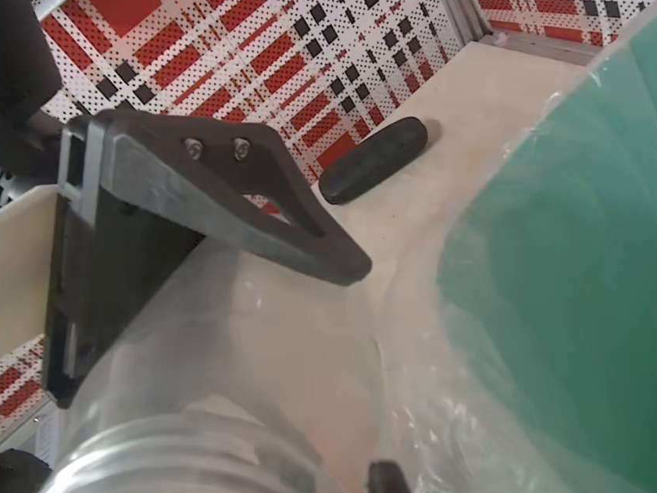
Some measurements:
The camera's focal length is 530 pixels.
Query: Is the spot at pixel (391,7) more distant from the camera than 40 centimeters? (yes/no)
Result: yes
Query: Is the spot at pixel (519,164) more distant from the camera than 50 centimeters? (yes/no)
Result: no
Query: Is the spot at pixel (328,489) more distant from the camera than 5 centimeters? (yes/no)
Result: yes
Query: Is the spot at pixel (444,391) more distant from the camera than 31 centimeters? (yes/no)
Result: no
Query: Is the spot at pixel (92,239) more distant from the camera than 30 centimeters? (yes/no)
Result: no
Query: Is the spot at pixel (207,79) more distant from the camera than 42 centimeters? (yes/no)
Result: yes
